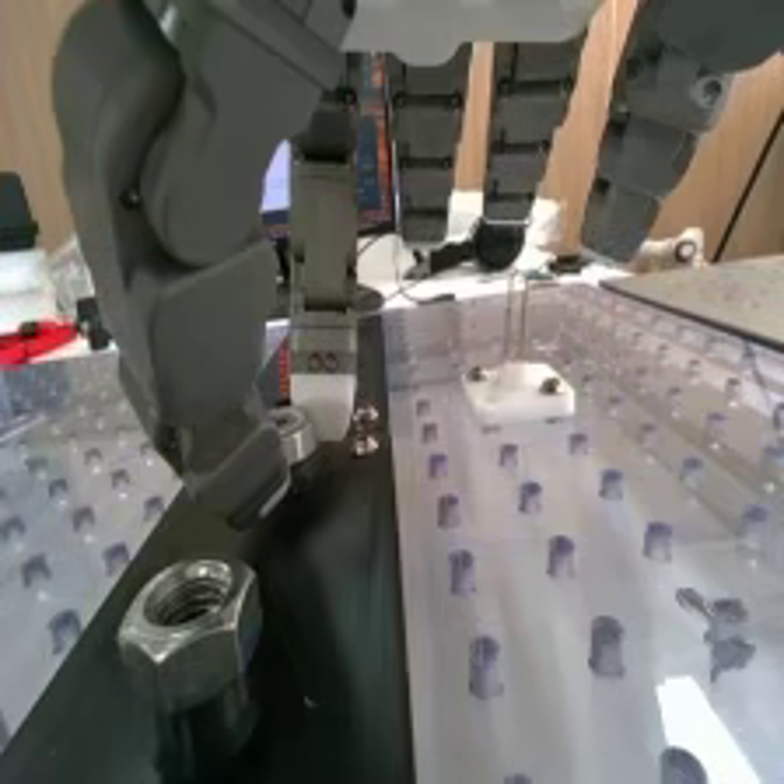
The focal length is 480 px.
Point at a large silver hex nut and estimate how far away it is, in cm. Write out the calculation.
Position in the image: (190, 631)
Opposite edges: (165, 570), (223, 686)
Apparent size = √((223 - 165)² + (686 - 570)²) = 130 px
True size ≈ 1.9 cm
Distance = focal length · true size / apparent size = 480 · 1.9 / 130 = 7.0 cm
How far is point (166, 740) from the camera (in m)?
0.074
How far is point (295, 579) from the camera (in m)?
0.106
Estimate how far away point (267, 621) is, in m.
0.096
